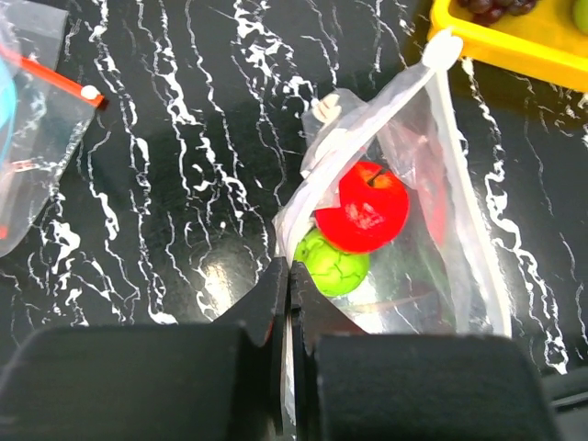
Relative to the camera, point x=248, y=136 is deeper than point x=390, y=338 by 356 mm.
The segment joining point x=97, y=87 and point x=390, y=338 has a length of 452 mm.
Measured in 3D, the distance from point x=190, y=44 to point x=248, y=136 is 121 mm.
